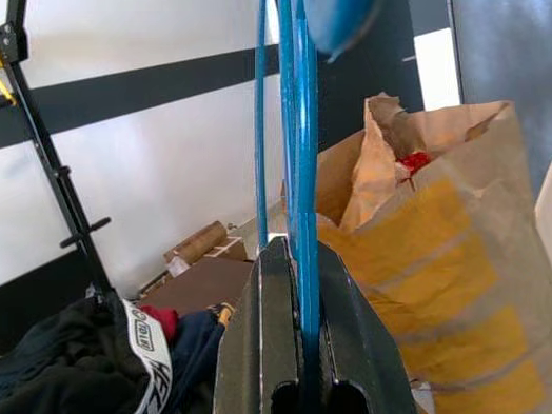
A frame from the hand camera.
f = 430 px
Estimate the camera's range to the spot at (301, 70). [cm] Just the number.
7
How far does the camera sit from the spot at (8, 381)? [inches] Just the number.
12
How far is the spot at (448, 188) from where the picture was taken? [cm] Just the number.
28
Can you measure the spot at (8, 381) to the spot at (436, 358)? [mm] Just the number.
300
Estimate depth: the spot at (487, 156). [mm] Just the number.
314
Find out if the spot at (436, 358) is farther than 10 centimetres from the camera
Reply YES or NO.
YES
